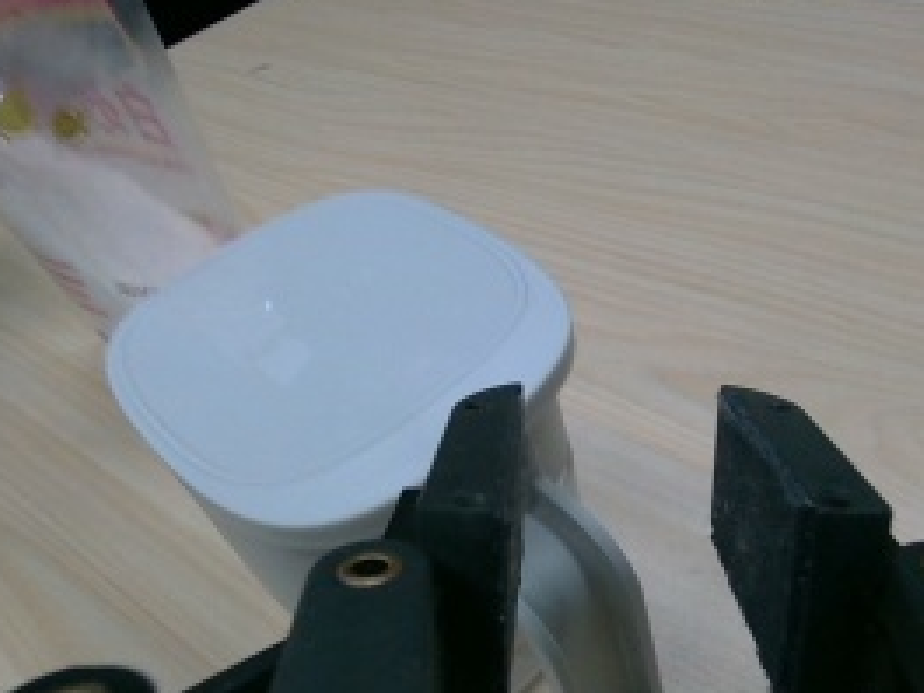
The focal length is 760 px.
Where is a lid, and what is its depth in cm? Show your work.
Location: (295, 362)
Opposite edges: (170, 463), (505, 245)
Size in the image = √((505 - 170)² + (463 - 245)²) = 400 px
Real size ≈ 7.4 cm
Distance = focal length · real size / size in the image = 760 · 7.4 / 400 = 14.1 cm
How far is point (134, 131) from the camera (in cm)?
21.2
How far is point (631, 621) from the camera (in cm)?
14.5
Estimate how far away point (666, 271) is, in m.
0.320
